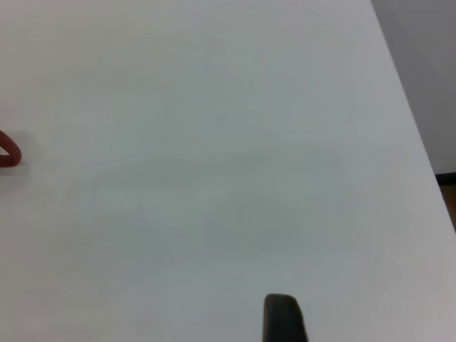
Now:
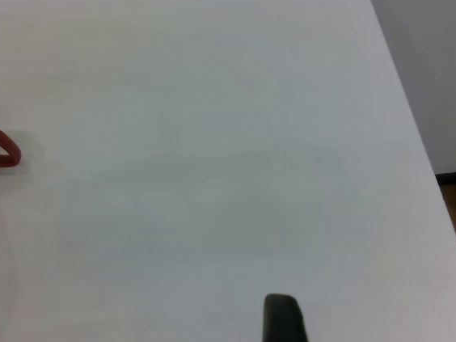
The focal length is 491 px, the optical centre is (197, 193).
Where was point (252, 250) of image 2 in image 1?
[252, 250]
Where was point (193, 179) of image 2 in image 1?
[193, 179]
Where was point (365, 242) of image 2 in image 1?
[364, 241]
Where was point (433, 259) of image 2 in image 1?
[433, 258]
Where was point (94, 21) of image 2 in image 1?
[94, 22]
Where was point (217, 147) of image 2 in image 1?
[216, 147]
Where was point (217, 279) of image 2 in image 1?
[216, 279]
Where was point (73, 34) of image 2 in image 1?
[74, 35]
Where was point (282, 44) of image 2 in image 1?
[282, 45]
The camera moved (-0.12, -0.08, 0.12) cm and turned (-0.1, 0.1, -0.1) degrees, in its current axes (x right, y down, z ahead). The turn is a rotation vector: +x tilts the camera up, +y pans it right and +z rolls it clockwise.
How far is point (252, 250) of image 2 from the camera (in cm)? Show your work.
Same point in image 1: (252, 250)
Lens distortion: small
With the camera's turn undone = (252, 250) rotated by (0.1, -0.1, 0.1) degrees = (251, 249)
Parallax in x = 251 - 252 = -1 px, too small to triangulate
Depth by eye ≈ 50.9 cm
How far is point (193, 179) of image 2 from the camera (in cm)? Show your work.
Same point in image 1: (193, 179)
Lens distortion: small
With the camera's turn undone = (193, 179) rotated by (0.1, -0.1, 0.1) degrees = (192, 178)
Parallax in x = 192 - 193 = -1 px, too small to triangulate
Depth by eye ≈ 55.1 cm
